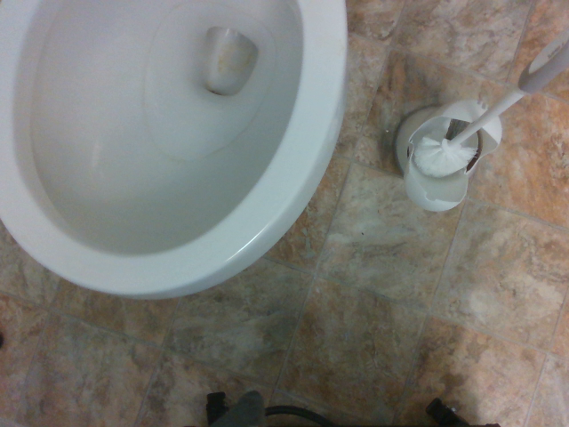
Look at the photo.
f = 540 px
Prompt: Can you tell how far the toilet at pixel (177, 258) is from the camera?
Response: Seen from the camera, the toilet at pixel (177, 258) lies at a depth of 509 millimeters.

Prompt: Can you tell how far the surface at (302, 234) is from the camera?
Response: Seen from the camera, the surface at (302, 234) lies at a depth of 892 millimeters.

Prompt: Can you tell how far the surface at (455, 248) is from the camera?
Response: Seen from the camera, the surface at (455, 248) lies at a depth of 884 millimeters.

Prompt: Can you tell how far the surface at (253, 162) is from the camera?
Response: Seen from the camera, the surface at (253, 162) lies at a depth of 617 millimeters.

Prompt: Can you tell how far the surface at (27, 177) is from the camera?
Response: Seen from the camera, the surface at (27, 177) lies at a depth of 556 millimeters.

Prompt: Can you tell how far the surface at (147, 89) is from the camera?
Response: Seen from the camera, the surface at (147, 89) lies at a depth of 695 millimeters.

